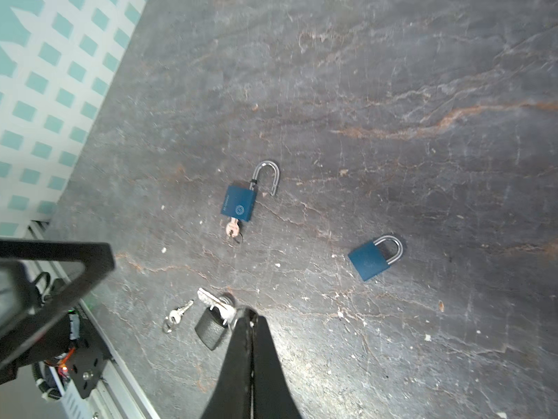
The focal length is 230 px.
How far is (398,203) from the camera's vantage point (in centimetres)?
22.4

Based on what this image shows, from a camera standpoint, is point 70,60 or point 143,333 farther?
point 70,60

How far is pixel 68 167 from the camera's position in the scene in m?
0.508

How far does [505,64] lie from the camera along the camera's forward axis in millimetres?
213

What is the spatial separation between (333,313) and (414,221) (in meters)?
0.104

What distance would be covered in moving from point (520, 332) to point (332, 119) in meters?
0.215

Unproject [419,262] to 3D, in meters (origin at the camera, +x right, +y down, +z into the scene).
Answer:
(0.115, 0.040, 0.211)

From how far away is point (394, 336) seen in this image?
0.208 metres

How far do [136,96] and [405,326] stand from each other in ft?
1.696

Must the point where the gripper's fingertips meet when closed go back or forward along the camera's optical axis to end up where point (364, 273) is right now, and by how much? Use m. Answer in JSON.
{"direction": "forward", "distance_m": 0.119}

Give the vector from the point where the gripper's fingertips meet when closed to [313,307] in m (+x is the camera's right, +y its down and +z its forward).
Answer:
(0.043, 0.040, 0.139)

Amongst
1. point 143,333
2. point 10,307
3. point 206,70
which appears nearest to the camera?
point 10,307

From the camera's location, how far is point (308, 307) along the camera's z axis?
0.773ft

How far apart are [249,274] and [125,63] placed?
1.625ft

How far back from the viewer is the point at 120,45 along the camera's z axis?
511mm

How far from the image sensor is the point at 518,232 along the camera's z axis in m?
0.193

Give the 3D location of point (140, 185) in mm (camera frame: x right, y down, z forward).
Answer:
(-230, -37, 361)

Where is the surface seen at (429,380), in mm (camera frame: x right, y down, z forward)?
(112, 120, 196)

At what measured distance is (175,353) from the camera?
281 mm

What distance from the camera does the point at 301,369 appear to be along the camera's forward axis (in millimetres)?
228

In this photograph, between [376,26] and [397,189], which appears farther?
[376,26]

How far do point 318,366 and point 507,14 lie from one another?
1.087 ft

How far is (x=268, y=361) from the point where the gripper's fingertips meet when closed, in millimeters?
26

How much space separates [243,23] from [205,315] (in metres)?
0.381

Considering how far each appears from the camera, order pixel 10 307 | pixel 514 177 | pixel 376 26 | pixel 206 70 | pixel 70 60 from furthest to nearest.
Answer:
pixel 70 60
pixel 206 70
pixel 376 26
pixel 514 177
pixel 10 307

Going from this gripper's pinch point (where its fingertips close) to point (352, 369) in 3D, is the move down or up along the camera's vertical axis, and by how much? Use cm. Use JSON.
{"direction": "down", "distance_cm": 8.1}
